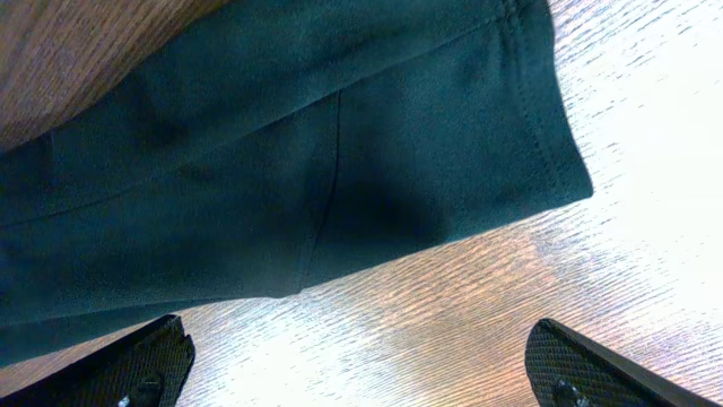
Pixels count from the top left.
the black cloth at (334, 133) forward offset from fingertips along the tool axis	0.057 m
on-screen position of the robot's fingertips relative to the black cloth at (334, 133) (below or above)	below
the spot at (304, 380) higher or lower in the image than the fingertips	lower
